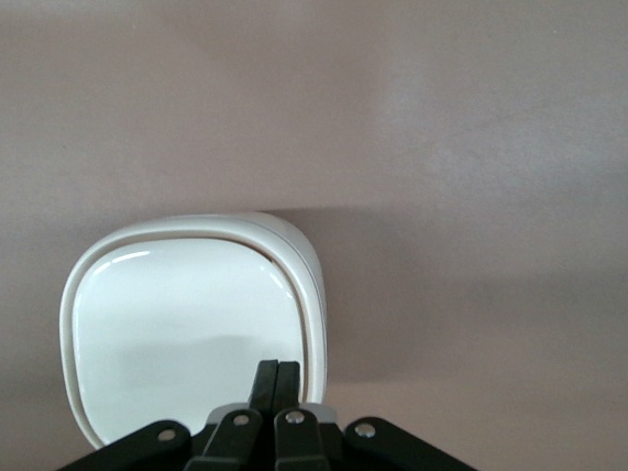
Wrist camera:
[INFO] the cream-white trash can near [198, 322] distance from the spot at [34, 185] (inches): 9.3
[INFO] the cream-white trash can near [198, 322] depth estimate (inches): 8.0
[INFO] viewer distance to the spot at [442, 197] (inches): 12.6
[INFO] estimated 3D distance, the spot at [442, 197] to the spot at [69, 162] (inches): 11.7
[INFO] the spot at [461, 178] camera distance (inches): 12.5
[INFO] the spot at [394, 245] distance to camera (inches): 12.9
